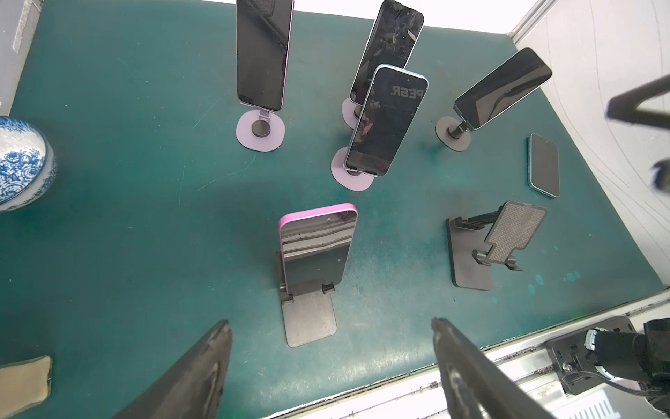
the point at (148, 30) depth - 44.6 centimetres
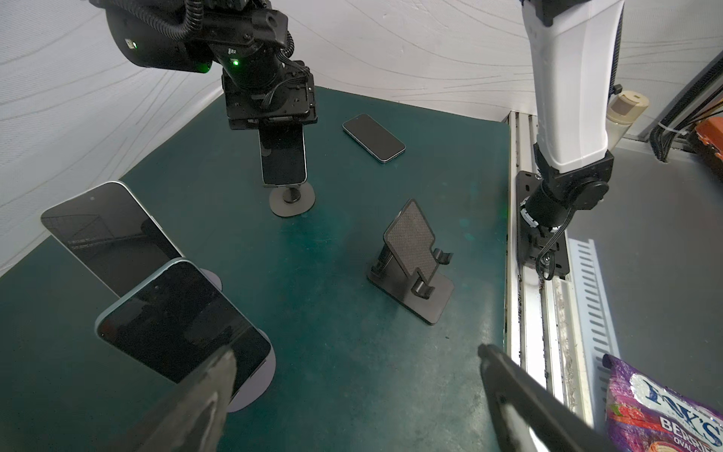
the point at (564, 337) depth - 33.1 centimetres
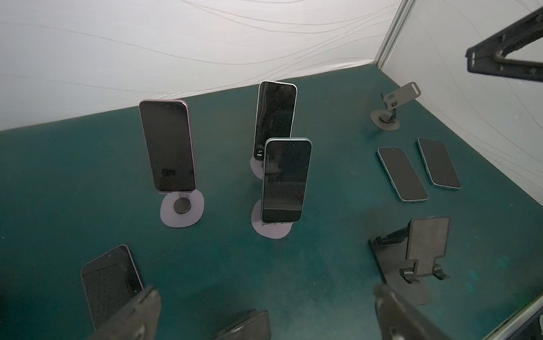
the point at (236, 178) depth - 48.4 centimetres
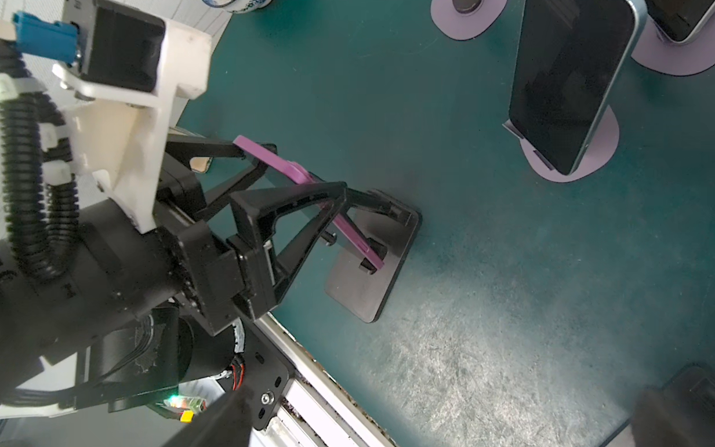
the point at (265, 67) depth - 55.9 centimetres
